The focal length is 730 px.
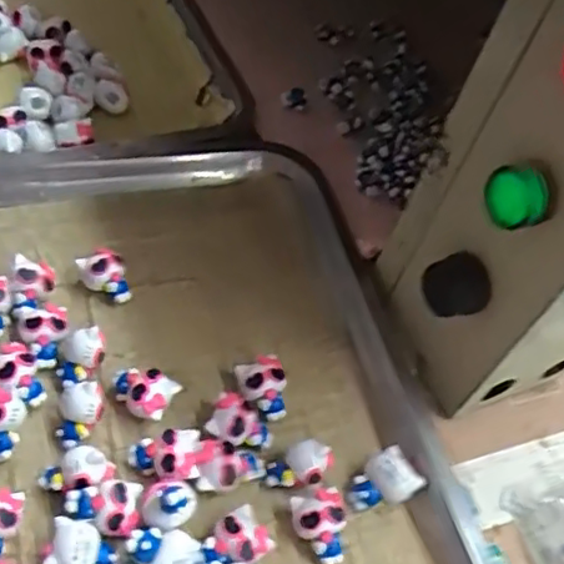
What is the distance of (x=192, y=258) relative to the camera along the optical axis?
1.517ft

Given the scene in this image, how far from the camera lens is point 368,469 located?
37.4cm

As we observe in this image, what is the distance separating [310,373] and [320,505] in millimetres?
89

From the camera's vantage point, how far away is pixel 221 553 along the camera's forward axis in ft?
1.089

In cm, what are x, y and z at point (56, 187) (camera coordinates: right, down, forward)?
(-14.6, -6.0, 46.5)

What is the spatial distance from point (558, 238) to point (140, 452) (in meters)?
0.217

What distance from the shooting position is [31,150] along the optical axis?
1.564ft

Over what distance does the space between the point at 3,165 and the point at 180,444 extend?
22.4 cm

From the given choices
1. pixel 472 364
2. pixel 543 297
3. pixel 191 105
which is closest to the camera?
pixel 543 297

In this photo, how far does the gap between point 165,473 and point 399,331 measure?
162 mm

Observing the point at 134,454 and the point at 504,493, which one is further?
the point at 504,493

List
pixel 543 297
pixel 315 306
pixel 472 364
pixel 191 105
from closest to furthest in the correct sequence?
pixel 543 297 → pixel 472 364 → pixel 315 306 → pixel 191 105

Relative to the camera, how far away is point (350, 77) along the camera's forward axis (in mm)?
598

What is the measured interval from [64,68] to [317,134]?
0.194 meters

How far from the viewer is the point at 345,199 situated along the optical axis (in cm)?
50.2

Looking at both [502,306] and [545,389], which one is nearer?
[502,306]

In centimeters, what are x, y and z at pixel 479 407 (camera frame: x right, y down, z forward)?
(11.4, 7.4, 43.5)

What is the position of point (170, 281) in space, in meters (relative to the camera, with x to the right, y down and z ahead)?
(-0.069, 0.000, 0.447)

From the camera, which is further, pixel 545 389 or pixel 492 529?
pixel 545 389

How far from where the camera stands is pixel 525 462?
0.420m

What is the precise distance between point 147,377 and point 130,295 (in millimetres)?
67

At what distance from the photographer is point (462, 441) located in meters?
0.419

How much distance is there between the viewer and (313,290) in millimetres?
456
